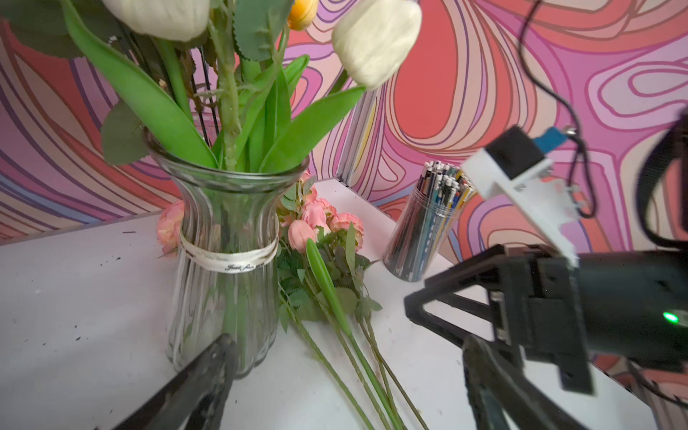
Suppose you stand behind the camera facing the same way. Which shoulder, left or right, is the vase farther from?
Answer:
right
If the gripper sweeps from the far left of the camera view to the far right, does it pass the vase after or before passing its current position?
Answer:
before
